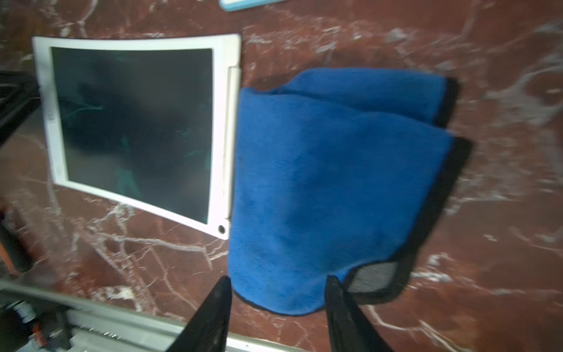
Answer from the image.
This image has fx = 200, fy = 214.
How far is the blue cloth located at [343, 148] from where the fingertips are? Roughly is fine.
77 millimetres
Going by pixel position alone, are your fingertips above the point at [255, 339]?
yes
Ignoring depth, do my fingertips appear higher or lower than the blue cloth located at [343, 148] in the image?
lower
